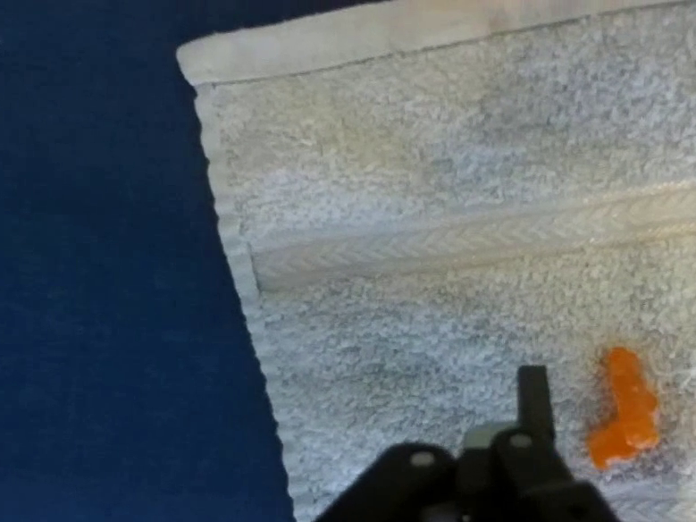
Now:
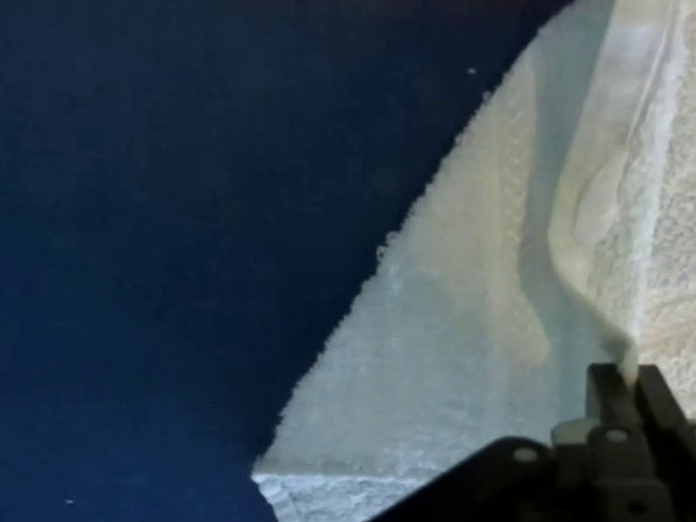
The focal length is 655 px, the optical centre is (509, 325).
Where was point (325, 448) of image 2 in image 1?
out of view
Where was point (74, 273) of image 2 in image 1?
[181, 366]
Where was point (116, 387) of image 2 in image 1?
[195, 480]
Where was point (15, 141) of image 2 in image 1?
[156, 239]
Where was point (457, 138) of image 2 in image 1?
hidden
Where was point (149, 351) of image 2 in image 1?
[233, 450]
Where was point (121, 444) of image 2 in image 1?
out of view
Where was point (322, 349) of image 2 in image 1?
hidden
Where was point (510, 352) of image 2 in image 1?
hidden
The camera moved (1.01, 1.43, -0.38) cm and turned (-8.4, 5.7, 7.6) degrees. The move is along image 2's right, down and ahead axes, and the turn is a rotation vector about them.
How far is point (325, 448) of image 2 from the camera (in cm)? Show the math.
Match in image 1: out of view, so can't triangulate
Depth ≈ 22.8 cm
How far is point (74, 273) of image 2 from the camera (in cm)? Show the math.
Match in image 1: (181, 366)
Lens distortion: small
With the camera's turn undone = (181, 366) rotated by (8.4, -5.7, -7.6) degrees = (99, 320)
Parallax in y = 320 - 273 = 47 px
Pixels from centre = 320 - 325 = -5 px
Depth = (focal length · move down - pixels from centre · move ahead) / parallax = (655 · 1.43 - (-5) · (-0.38)) / 47 = (936.65 - 1.9) / 47 = 934.75 / 47 = 19.9 cm
